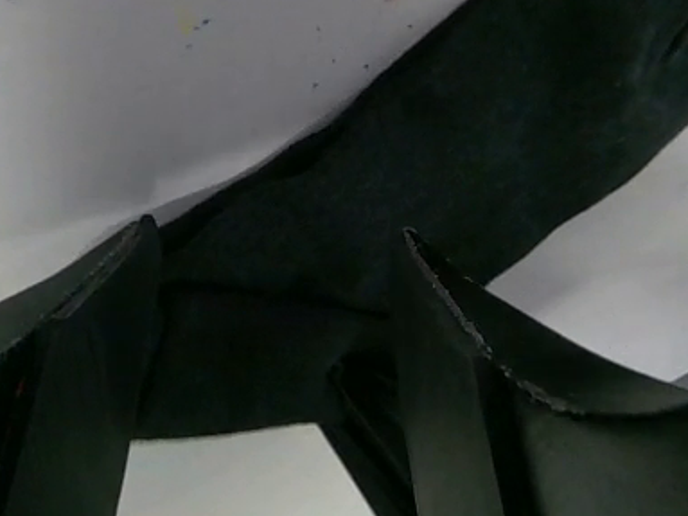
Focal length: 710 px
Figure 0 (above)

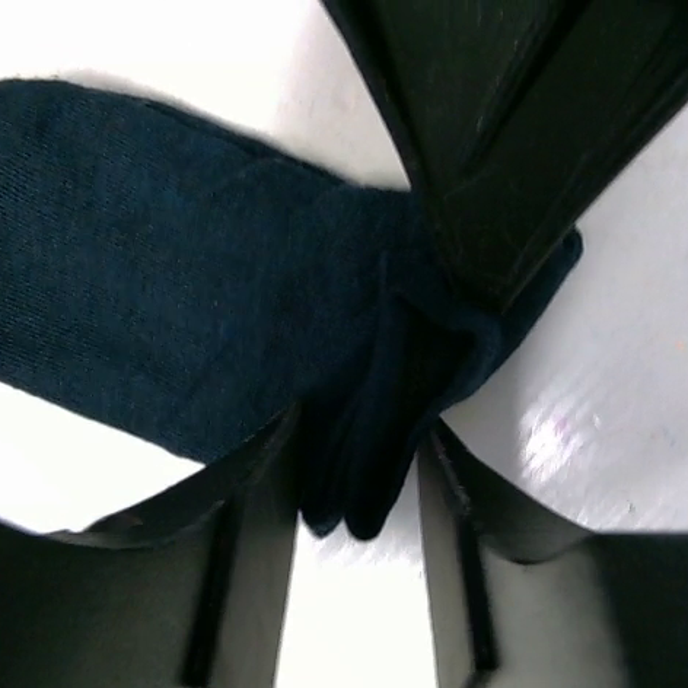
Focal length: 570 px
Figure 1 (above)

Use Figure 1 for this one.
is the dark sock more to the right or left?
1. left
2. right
1
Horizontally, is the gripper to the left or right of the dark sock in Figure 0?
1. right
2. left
2
